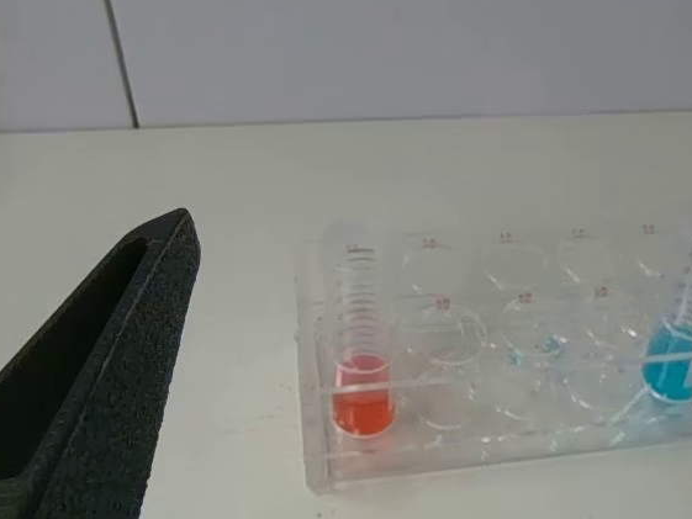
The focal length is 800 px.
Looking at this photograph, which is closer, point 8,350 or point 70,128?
point 8,350

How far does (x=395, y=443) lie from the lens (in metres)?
0.375

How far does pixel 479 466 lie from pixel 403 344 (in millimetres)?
74

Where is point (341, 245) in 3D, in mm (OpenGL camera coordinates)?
(-1, 8, -475)

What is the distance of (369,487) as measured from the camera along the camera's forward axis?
1.240ft

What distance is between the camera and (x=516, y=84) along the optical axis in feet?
1.736

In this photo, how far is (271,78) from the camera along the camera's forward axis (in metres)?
0.511

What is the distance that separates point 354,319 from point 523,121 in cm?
21.2

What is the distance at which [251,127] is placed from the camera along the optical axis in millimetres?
539

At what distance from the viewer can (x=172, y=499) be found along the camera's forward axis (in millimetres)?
375

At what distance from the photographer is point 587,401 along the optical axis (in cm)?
40.6

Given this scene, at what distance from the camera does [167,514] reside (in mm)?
371

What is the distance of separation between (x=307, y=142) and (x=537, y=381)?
225 millimetres

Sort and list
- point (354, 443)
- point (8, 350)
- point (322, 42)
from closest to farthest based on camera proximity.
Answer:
1. point (354, 443)
2. point (8, 350)
3. point (322, 42)

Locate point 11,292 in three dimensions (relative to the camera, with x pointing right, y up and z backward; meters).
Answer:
(-0.175, -0.018, -0.450)

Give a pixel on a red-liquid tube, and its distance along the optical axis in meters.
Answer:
(364,361), 0.383 meters

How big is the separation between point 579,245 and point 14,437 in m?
0.431

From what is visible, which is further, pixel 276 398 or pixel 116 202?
pixel 116 202
